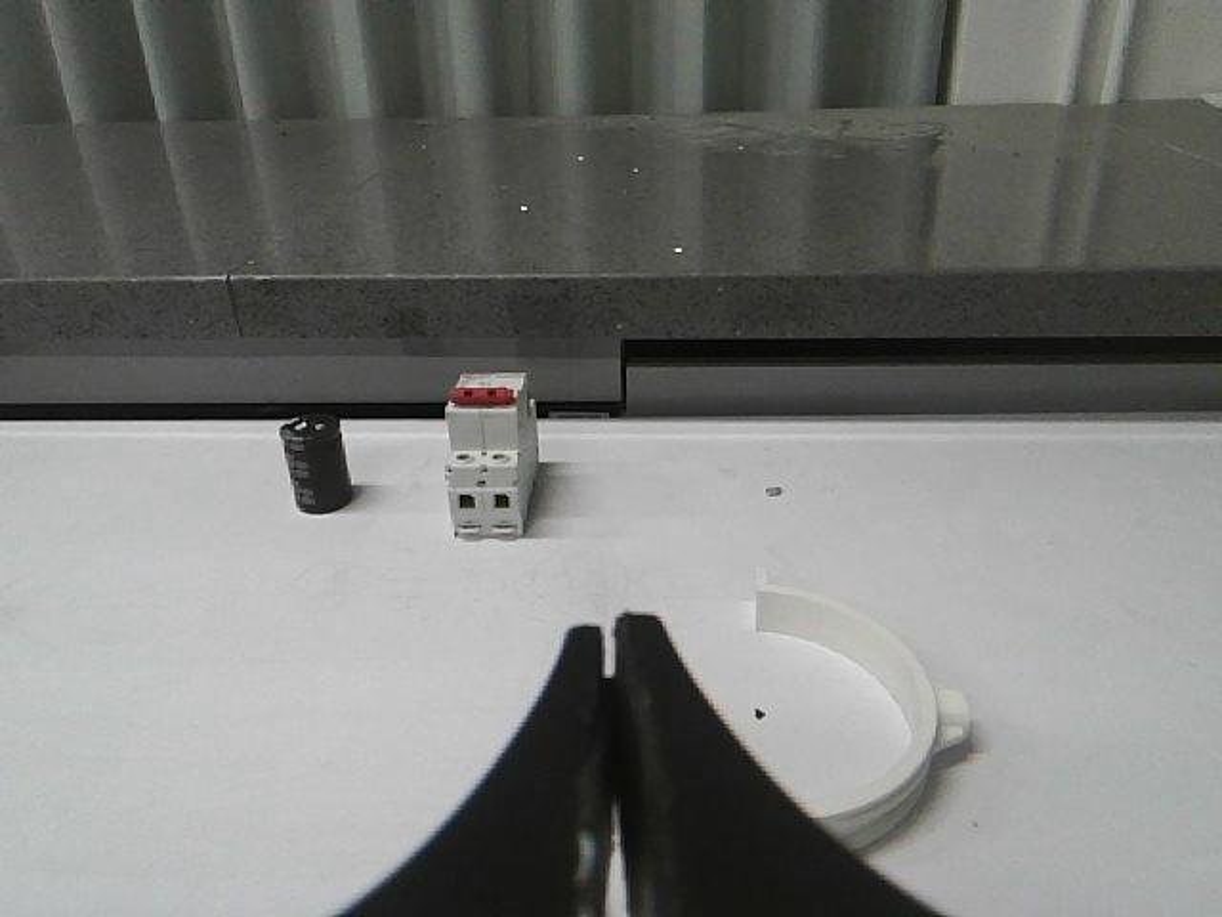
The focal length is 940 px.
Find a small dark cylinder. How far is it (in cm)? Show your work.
Location: (312, 438)
Opposite edges: (307, 414), (326, 512)
Span in pixels = sqrt((326 - 307)^2 + (512 - 414)^2) = 100 px
True span ≈ 5.2 cm
Distance from the camera = focal length * true span / span in pixels = 940 * 5.2 / 100 = 48.9 cm
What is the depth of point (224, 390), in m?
0.609
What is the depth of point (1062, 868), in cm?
29.7
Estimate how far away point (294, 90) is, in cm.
106.5
